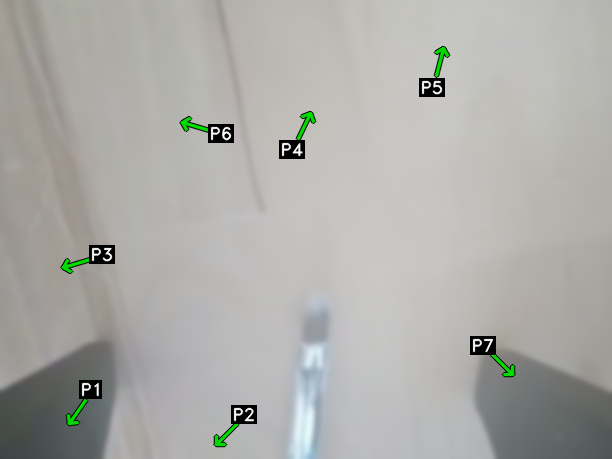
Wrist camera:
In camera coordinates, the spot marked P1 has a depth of 8.1 cm.
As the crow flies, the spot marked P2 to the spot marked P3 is 4.1 cm.
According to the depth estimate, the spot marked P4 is 9.3 cm from the camera.
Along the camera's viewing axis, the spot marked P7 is 9.8 cm out.
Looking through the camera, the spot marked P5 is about 9.2 cm away.
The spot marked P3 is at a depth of 9.5 cm.
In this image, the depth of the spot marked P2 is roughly 10.6 cm.
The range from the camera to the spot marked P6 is 9.1 cm.
